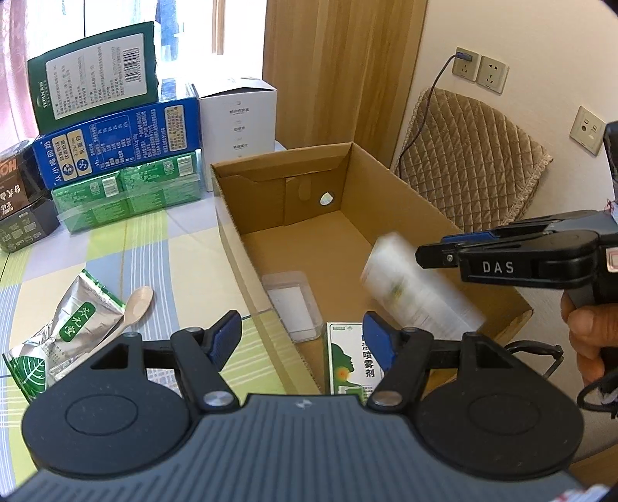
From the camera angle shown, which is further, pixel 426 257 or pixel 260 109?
pixel 260 109

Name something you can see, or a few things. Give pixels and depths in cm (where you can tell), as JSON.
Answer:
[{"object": "wooden spoon", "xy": [135, 305], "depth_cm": 31.3}, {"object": "white box", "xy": [239, 124], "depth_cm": 44.0}, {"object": "cardboard box", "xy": [226, 216]}, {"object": "green-and-silver foil pouch", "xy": [65, 328], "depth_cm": 23.8}, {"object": "long white carton", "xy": [417, 293]}, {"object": "white-and-green spray box", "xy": [347, 359], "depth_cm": 26.9}]

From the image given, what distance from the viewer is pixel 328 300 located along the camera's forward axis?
35.9 centimetres

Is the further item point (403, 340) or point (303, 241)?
point (303, 241)

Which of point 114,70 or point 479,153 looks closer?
point 114,70

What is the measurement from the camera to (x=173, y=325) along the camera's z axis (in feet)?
1.03

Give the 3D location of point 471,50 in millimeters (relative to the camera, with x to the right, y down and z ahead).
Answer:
(451, -532, 545)

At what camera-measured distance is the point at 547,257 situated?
0.313ft

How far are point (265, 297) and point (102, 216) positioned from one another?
1.245 feet

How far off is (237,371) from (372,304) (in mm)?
187

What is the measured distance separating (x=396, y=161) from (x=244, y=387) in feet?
2.80

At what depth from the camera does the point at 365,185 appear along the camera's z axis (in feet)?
1.34

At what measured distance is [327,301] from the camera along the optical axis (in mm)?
358

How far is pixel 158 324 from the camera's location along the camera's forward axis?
1.019ft

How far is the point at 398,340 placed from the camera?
0.337 ft

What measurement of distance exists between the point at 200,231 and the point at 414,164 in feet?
2.13

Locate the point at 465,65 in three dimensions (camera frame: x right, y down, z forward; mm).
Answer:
(442, -499, 581)

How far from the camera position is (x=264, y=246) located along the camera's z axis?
413 millimetres
